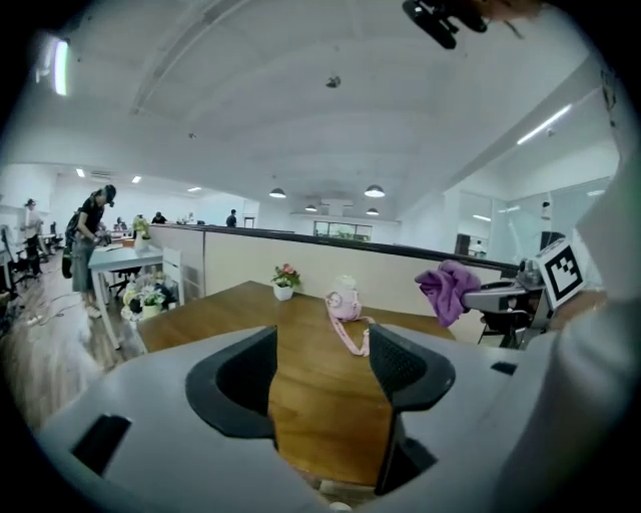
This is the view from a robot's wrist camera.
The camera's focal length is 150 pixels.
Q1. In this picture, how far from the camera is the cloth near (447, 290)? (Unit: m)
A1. 0.20 m.

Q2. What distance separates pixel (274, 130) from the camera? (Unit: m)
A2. 2.87 m.

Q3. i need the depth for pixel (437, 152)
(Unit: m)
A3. 2.15 m.

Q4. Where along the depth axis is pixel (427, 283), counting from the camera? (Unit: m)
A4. 0.25 m.

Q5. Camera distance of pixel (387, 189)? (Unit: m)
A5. 4.80 m.

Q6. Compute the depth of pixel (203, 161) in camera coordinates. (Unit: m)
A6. 3.03 m.

